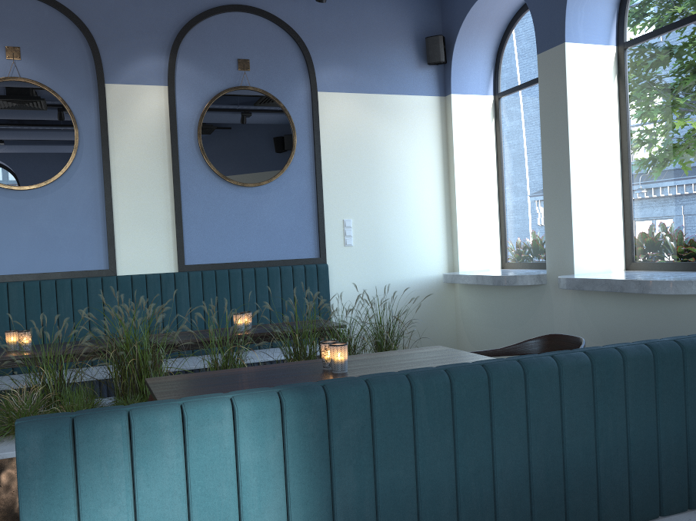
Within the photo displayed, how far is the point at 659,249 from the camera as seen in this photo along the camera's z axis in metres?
4.87

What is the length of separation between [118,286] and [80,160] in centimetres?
103

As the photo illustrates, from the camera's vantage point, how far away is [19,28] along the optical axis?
205 inches

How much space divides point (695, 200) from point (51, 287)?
184 inches

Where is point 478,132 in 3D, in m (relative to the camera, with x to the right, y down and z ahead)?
(1.25, -1.23, 6.57)

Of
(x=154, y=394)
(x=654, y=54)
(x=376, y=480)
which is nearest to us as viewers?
(x=376, y=480)

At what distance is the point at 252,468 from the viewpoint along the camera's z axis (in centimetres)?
151

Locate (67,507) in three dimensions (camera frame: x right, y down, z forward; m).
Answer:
(-0.57, 0.50, 1.37)

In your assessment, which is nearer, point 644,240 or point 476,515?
point 476,515

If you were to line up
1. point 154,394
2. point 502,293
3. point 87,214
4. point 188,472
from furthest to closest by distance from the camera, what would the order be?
1. point 502,293
2. point 87,214
3. point 154,394
4. point 188,472

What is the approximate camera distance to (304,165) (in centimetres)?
603

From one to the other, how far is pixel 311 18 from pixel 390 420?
511 centimetres

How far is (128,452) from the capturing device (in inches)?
55.7

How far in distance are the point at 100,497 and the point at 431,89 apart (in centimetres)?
568

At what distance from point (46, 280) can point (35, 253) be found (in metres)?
0.23

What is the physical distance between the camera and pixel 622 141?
16.8 ft

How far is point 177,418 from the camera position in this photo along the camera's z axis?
145 cm

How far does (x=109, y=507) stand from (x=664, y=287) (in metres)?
3.38

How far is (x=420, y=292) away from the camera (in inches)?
254

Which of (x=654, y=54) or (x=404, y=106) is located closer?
(x=654, y=54)

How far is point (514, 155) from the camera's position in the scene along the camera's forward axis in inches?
252

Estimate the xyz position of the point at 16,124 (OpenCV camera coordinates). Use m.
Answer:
(-2.52, -1.04, 5.17)

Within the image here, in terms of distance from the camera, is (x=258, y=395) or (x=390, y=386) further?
(x=390, y=386)
